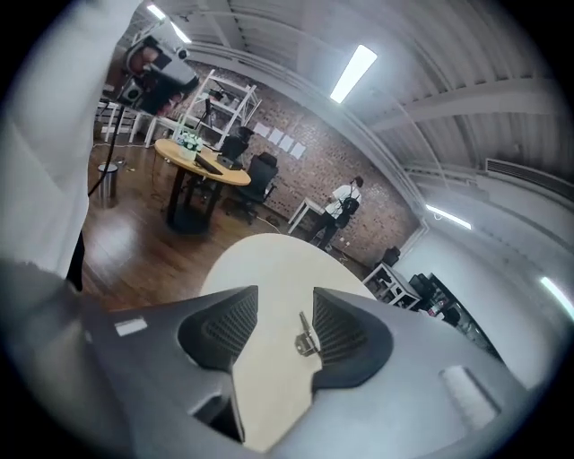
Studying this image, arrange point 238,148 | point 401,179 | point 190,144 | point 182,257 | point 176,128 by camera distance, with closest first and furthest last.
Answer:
point 190,144
point 182,257
point 238,148
point 176,128
point 401,179

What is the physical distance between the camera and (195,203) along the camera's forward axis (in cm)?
136.9

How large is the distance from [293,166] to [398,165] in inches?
74.74

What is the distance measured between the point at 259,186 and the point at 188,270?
4.607 ft

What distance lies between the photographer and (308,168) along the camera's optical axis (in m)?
2.264

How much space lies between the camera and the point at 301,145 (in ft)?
6.870

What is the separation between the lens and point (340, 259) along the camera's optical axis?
2.752 meters

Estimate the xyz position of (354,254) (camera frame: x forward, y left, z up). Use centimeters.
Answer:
(308.8, -170.2, -66.7)

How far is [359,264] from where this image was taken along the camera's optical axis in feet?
10.309

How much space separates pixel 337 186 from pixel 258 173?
1.499m

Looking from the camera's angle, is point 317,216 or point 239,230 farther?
point 317,216

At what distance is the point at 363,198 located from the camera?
249.0cm

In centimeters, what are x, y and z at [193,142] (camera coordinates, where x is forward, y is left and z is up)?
(63.5, 56.1, 51.6)

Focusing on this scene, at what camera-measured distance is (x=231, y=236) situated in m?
1.327

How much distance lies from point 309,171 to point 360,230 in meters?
1.747

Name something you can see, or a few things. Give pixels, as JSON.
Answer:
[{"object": "clip", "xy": [305, 340]}]

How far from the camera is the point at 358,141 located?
1.960 m

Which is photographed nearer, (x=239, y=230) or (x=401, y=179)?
(x=239, y=230)
